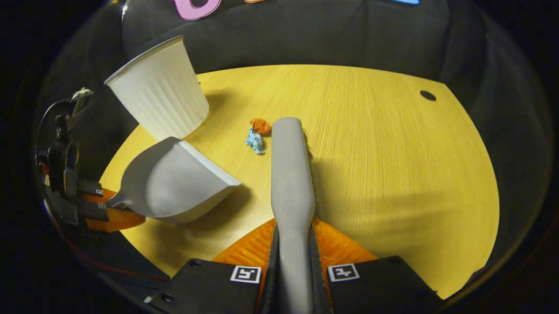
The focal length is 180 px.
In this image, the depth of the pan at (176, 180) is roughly 28 cm.
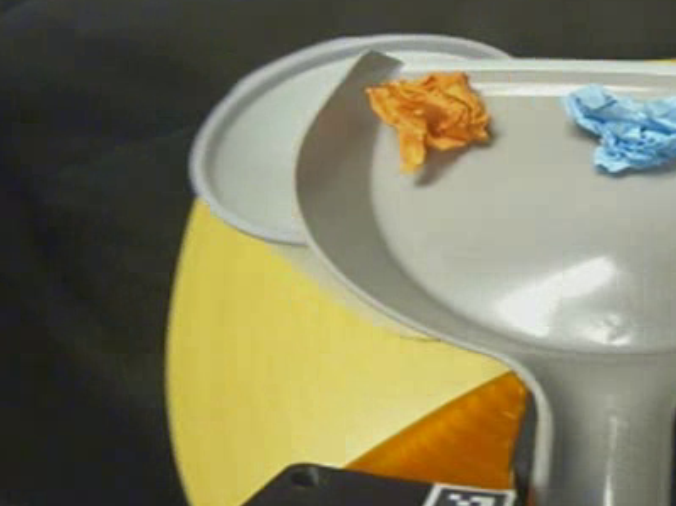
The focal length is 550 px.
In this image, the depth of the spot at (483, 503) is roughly 8 cm.
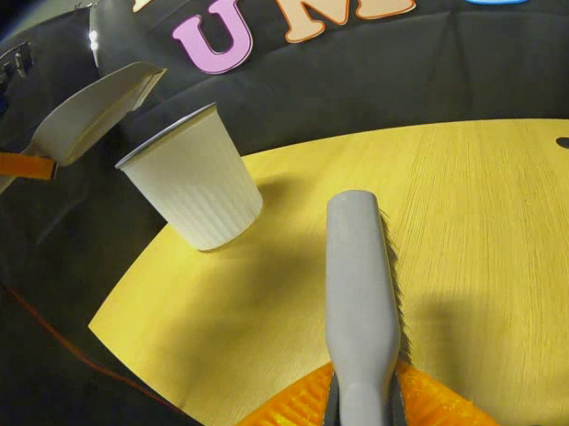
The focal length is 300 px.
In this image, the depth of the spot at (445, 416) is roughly 7 cm.
